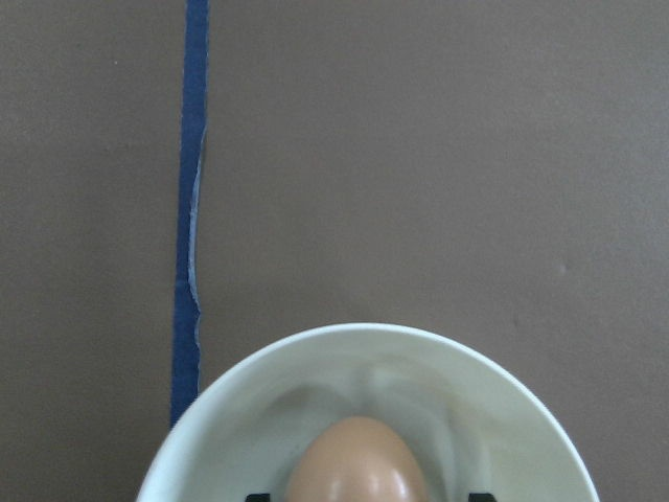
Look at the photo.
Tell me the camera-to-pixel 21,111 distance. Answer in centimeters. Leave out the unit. 19.5
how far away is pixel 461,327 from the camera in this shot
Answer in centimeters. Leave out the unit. 18.1
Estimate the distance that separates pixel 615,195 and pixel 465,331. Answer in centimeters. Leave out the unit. 8.3
